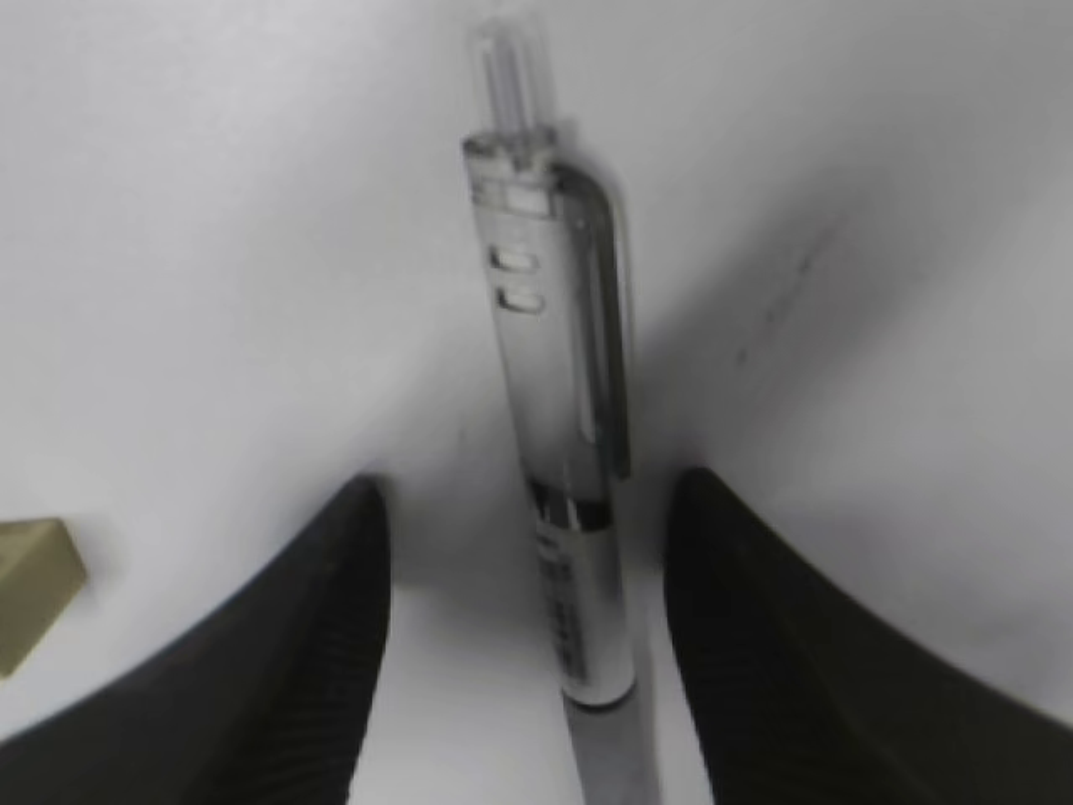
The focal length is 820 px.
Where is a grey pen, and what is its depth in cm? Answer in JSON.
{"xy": [545, 218], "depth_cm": 9.5}
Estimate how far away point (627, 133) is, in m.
0.091
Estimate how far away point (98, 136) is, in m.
0.094
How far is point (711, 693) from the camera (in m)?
0.101
